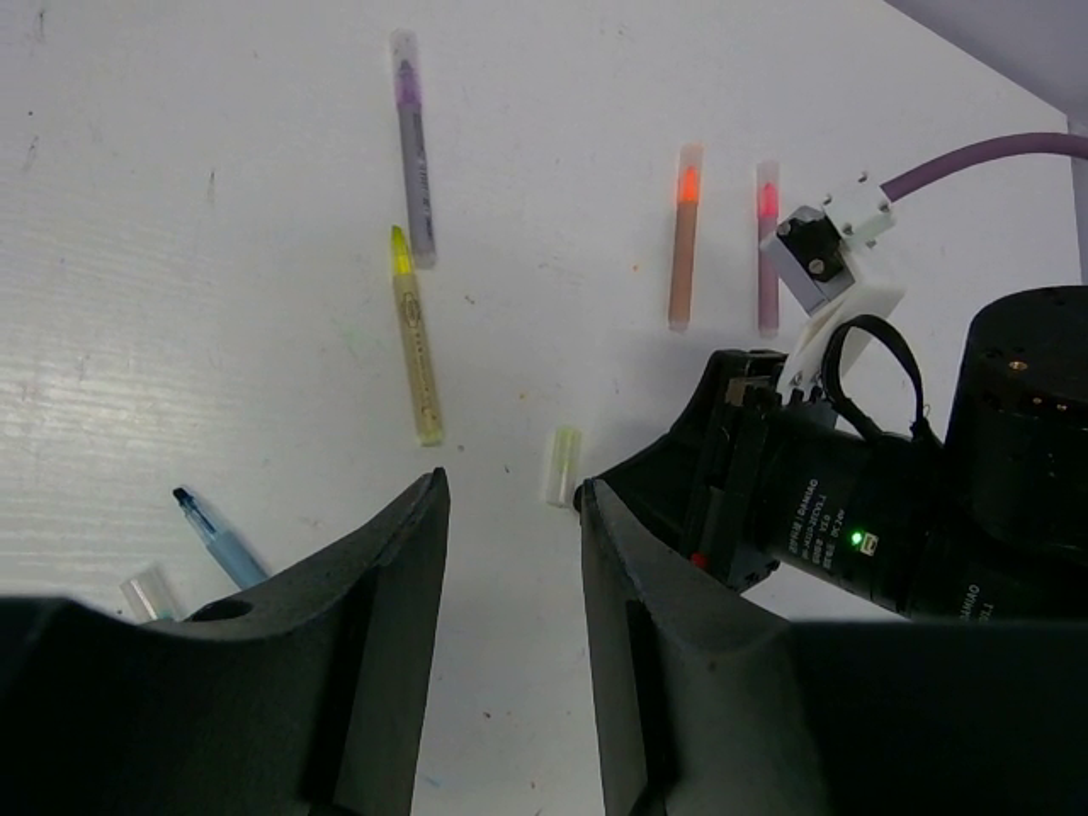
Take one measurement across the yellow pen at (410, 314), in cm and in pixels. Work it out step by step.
Real span ≈ 10.7 cm
Endpoints: (396, 226), (432, 444)
Span in the image = sqrt((432 - 396)^2 + (444 - 226)^2) = 221 px
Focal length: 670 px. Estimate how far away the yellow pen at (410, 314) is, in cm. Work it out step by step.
Depth = focal length * real span / span in the image = 670 * 10.7 / 221 = 32.4 cm
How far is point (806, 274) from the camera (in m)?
0.243
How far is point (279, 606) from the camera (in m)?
0.076
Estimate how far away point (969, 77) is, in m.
0.583
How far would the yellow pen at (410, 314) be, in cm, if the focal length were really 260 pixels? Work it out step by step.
Depth = focal length * real span / span in the image = 260 * 10.7 / 221 = 12.6 cm
